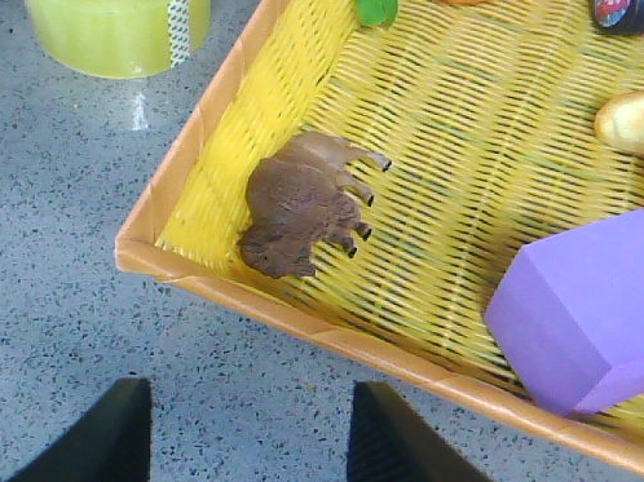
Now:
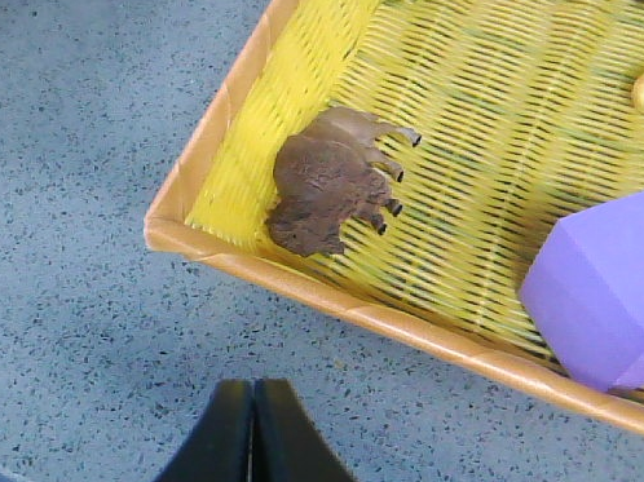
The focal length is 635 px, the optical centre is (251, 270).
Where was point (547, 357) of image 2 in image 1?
[511, 380]
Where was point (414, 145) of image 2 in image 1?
[384, 170]
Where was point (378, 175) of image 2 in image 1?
[348, 198]
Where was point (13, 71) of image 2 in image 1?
out of view
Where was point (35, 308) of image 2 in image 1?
[3, 326]
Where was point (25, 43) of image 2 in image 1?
[0, 60]
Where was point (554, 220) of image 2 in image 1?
[519, 246]
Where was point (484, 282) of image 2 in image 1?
[451, 305]
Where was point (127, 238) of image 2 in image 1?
[98, 257]
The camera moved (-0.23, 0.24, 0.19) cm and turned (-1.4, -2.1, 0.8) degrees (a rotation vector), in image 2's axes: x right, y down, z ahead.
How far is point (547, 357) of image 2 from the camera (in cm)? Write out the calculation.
In image 1: (511, 380)
Lens distortion: small
Without the rotation = (511, 380) rotated by (1.4, 2.1, -0.8) degrees = (539, 362)
Parallax in x = 539 - 547 = -8 px, too small to triangulate
Depth ≈ 28.6 cm
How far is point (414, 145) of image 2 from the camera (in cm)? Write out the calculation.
In image 1: (384, 170)
Lens distortion: small
Without the rotation = (384, 170) rotated by (1.4, 2.1, -0.8) degrees = (408, 151)
Parallax in x = 408 - 414 = -6 px, too small to triangulate
Depth ≈ 32.2 cm
